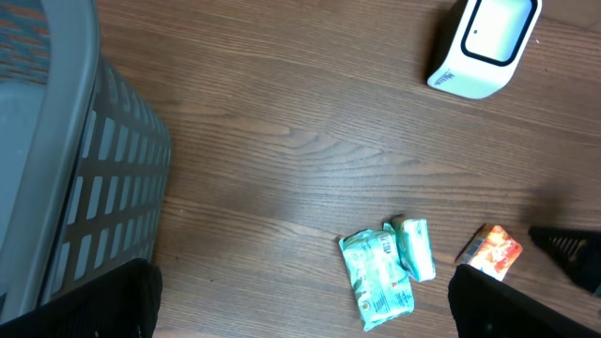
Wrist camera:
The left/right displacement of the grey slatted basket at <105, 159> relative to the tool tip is 12 cm to the left.
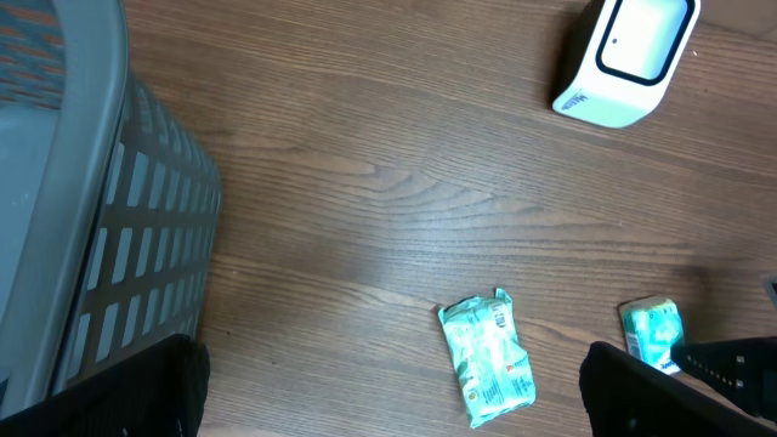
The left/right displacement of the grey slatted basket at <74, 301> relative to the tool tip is 11 cm to the left.
